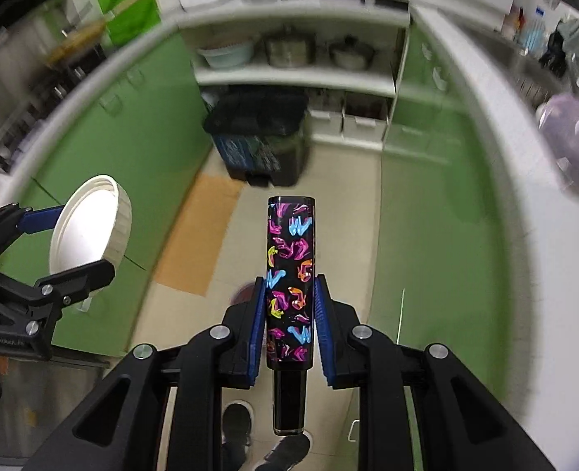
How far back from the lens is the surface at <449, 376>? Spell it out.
five centimetres

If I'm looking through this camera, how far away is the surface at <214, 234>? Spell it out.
one hundred ten centimetres

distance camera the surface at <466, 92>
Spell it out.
twenty-six centimetres

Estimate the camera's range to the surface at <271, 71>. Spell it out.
ninety-six centimetres

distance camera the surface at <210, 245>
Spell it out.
one hundred eight centimetres

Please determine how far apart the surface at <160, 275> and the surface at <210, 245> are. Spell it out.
twenty-eight centimetres

